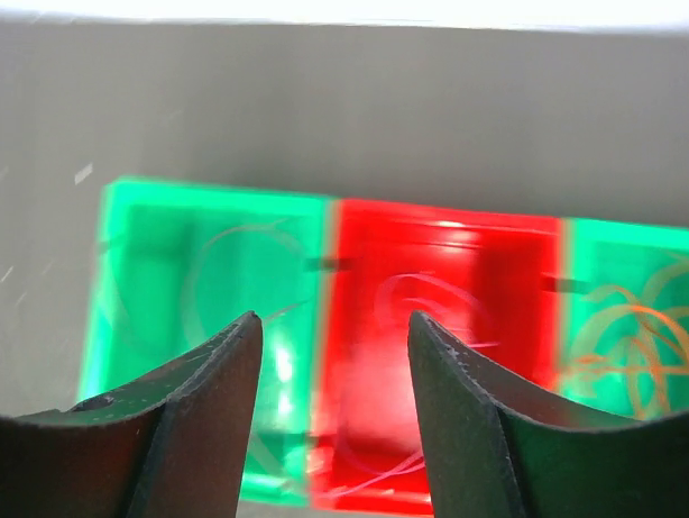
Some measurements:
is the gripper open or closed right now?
the gripper is open.

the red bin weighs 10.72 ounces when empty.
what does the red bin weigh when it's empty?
it weighs 10.72 ounces.

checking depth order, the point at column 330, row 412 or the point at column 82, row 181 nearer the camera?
point at column 330, row 412

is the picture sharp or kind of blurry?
it's kind of blurry, especially around the bins.

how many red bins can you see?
just one

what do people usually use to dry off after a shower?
a towel

